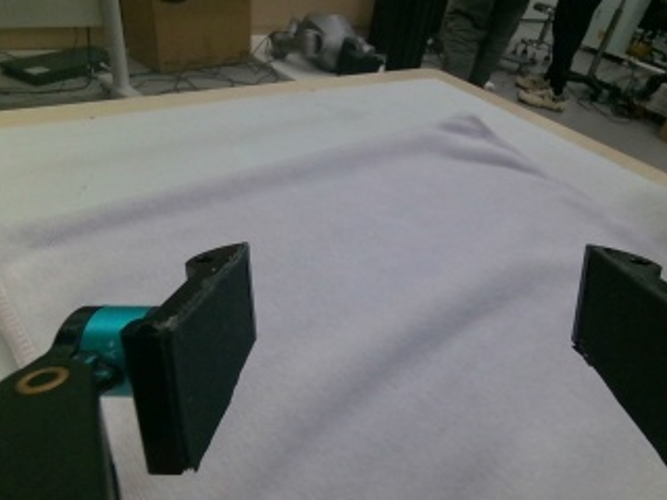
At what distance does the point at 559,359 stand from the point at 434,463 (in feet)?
0.30

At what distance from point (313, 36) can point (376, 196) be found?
7.707 feet

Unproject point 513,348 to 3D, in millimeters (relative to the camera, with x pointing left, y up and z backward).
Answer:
(-89, -49, -216)

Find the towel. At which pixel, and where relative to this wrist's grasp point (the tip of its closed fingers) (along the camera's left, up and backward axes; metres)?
[399,230], offset (-0.023, 0.020, -0.171)

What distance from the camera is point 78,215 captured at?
0.829 ft

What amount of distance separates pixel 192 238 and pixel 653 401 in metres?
0.22

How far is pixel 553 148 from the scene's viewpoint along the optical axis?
1.423 ft

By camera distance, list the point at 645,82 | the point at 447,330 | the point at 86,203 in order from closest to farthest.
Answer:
the point at 447,330, the point at 86,203, the point at 645,82

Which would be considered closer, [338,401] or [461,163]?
[338,401]

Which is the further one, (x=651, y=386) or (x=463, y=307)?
(x=463, y=307)

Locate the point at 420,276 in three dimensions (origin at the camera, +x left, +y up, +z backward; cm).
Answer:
(-4.9, -1.5, -25.0)

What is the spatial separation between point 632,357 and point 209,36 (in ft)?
8.22

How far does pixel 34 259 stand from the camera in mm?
223

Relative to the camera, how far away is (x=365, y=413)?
179 mm

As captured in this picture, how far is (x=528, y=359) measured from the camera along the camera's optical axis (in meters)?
0.21

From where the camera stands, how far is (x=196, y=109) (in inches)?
15.01

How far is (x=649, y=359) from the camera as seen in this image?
73mm

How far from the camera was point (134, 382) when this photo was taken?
0.07 metres
